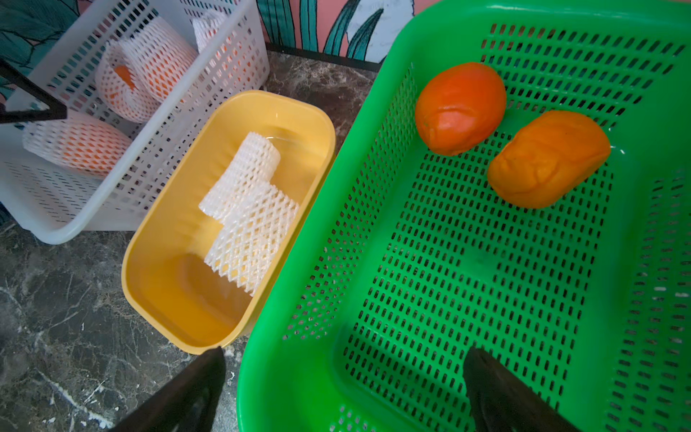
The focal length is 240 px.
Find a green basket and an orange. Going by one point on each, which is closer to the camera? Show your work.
Green basket: pixel (423, 270), depth ≈ 23.9 cm
Orange: pixel (461, 101), depth ≈ 20.8 cm
Comparison: 20.8 < 23.9
Closer to the camera: orange
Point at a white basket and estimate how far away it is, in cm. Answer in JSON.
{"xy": [58, 203], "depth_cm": 28.0}
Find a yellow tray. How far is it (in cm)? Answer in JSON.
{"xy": [195, 306], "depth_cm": 27.2}
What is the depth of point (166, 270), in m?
0.280
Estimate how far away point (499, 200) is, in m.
0.241
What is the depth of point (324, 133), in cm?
26.3
